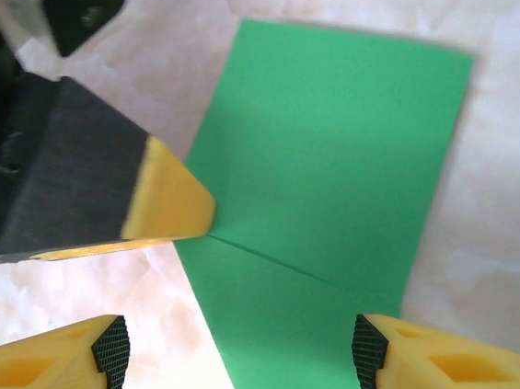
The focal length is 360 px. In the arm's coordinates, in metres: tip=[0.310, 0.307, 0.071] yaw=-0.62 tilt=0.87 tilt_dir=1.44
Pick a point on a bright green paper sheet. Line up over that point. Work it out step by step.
Bright green paper sheet: at (317, 153)
Going straight down, the gripper lands at: (316, 322)
Offset right in the image ≈ 0.005 m
Offset up in the image ≈ 0.071 m
Image right, in the arm's axes = (cos(yaw), sin(yaw)) = (cos(-0.62), sin(-0.62)) = (0.814, -0.581)
Image up, in the arm's axes = (-sin(yaw), cos(yaw)) = (0.581, 0.814)
Move = offset right × image right + offset up × image up = 0.005 × (0.814, -0.581) + 0.071 × (0.581, 0.814) = (0.045, 0.055) m
New position = tip + move = (0.310, 0.307) + (0.045, 0.055) = (0.355, 0.362) m
Length of the move = √(0.045² + 0.055²) = 0.071 m
Lined up already (within 0.02 m)? 0.071 ≥ 0.02, so no
